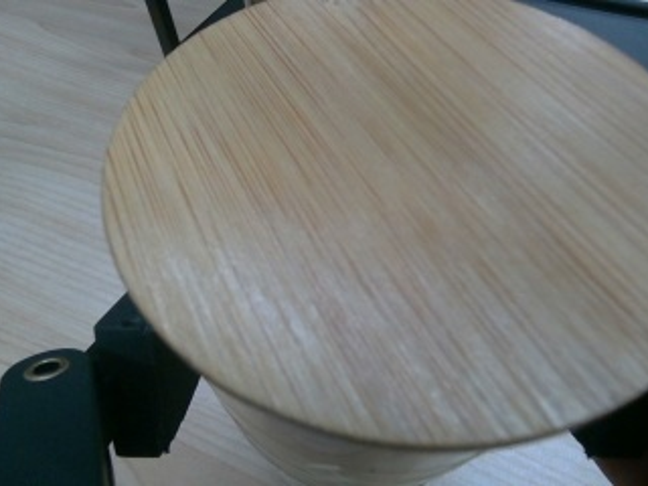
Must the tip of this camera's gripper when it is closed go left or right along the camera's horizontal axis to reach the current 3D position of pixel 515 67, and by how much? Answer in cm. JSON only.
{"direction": "right", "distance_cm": 2.6}

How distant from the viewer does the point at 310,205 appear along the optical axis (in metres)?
0.065

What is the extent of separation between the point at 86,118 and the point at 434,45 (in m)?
0.270

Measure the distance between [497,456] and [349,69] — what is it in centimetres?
16.1

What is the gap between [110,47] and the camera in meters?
0.327

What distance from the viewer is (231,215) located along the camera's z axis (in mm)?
65

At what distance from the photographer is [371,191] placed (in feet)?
0.217

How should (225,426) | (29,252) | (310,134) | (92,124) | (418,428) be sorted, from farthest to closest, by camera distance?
1. (92,124)
2. (29,252)
3. (225,426)
4. (310,134)
5. (418,428)

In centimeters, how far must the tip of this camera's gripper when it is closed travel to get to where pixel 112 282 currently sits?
15.4

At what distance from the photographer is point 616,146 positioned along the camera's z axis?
0.070 metres

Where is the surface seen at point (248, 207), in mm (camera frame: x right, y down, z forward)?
(-11, -5, 65)

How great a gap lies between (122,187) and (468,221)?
0.172 feet

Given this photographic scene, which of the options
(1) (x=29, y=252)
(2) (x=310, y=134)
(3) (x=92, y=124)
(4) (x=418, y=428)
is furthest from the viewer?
(3) (x=92, y=124)

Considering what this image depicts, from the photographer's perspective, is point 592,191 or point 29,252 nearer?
point 592,191

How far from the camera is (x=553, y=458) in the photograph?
0.172m

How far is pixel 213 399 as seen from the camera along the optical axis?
186mm

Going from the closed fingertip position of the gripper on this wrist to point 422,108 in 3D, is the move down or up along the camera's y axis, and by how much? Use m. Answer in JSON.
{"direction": "up", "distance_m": 0.029}

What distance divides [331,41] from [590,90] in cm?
4.7

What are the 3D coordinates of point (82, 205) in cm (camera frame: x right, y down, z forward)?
(-13.5, -2.1, 24.4)

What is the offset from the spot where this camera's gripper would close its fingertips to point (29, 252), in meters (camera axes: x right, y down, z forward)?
(-0.162, -0.002, 0.114)

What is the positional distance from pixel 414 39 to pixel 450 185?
3.5cm

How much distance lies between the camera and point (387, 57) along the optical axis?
8.1cm

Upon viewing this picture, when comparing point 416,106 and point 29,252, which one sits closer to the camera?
point 416,106

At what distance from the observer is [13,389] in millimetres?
66

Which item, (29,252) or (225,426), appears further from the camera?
(29,252)

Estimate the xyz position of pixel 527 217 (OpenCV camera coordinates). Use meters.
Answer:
(0.029, -0.004, 0.063)
